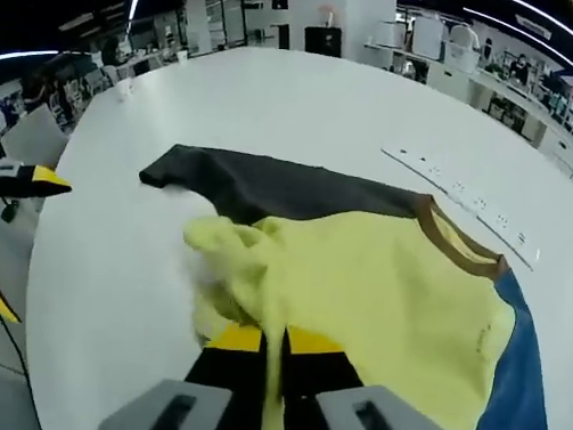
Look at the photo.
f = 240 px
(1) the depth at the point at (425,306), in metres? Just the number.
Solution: 0.169
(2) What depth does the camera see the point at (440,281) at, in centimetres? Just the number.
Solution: 18.0
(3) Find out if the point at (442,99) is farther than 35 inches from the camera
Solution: No.
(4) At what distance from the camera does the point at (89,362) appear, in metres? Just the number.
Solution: 0.133
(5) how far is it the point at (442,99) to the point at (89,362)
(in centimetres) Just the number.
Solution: 95.0
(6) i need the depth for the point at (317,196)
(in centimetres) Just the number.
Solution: 26.8
